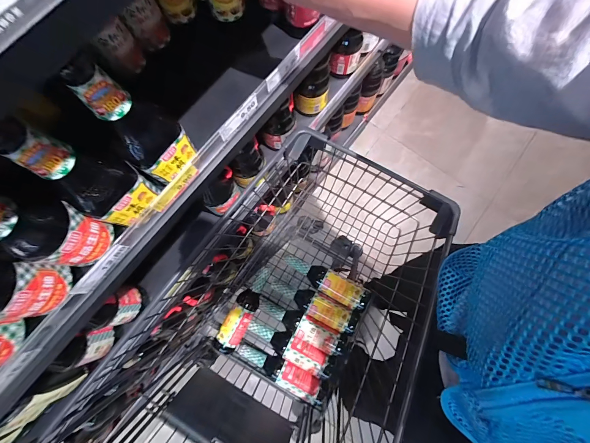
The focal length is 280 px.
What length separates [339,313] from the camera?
0.740 metres

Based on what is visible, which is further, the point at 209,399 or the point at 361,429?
the point at 209,399

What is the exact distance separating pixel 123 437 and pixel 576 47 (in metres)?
0.752

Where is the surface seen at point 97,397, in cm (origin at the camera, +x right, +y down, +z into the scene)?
(-37.0, 32.9, 51.5)

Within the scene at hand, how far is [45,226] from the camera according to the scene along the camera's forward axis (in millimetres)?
324

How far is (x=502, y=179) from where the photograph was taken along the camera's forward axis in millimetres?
1321

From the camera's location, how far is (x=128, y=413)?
51.3 cm

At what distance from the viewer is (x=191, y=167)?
0.445 m

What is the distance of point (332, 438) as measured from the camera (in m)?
0.612

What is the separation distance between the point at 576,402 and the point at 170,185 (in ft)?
1.639

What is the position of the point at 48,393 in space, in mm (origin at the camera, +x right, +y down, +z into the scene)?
(-512, 356, 571)

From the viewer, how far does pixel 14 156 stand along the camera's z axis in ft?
0.833

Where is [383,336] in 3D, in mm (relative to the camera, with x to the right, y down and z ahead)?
(186, 241, 577)

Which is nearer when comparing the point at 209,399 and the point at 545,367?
the point at 545,367

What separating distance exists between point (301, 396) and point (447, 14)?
0.809 meters

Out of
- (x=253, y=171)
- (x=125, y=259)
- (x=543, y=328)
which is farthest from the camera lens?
(x=253, y=171)

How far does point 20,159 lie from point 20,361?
323 millimetres

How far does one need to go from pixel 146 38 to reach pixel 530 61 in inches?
21.72

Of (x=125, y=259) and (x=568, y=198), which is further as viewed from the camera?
(x=125, y=259)

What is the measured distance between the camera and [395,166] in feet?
4.716

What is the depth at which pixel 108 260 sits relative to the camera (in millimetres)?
418

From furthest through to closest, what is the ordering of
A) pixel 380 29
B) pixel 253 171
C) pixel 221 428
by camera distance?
1. pixel 253 171
2. pixel 221 428
3. pixel 380 29

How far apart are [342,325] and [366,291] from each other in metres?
0.112
